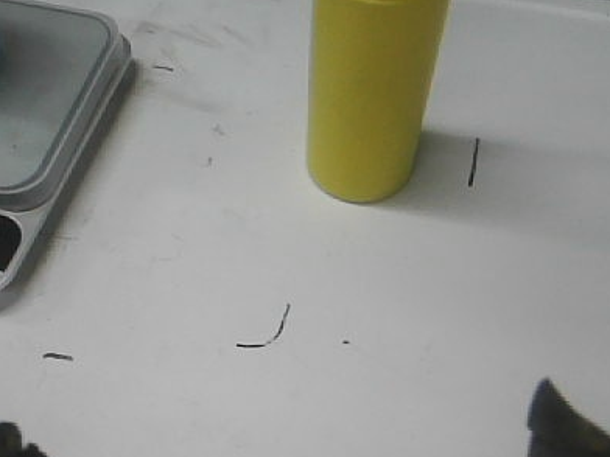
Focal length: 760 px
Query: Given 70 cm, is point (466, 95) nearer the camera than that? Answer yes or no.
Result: Yes.
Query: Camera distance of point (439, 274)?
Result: 42.1 cm.
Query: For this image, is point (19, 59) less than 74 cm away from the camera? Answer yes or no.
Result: Yes.
